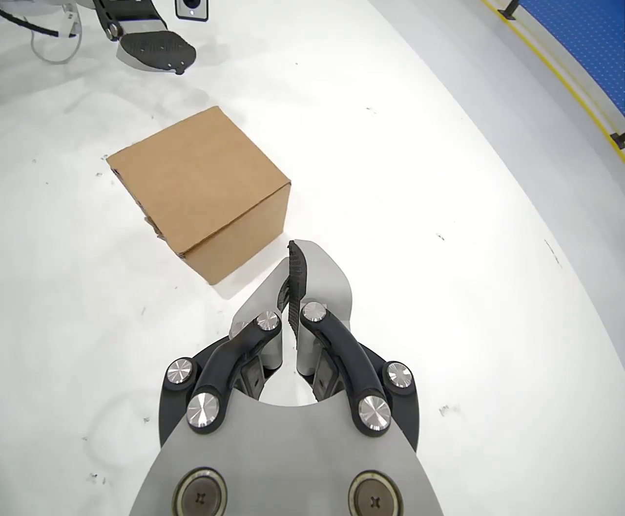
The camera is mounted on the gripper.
Of the carton seen at 206,186 and the surface at 111,450, which lies nearer to the camera?
=> the carton seen at 206,186
What is the depth value of the surface at 142,239?
=> ~213mm
Measure how far the carton seen at 206,186 and the surface at 77,30 are from each other.
=> ~278mm
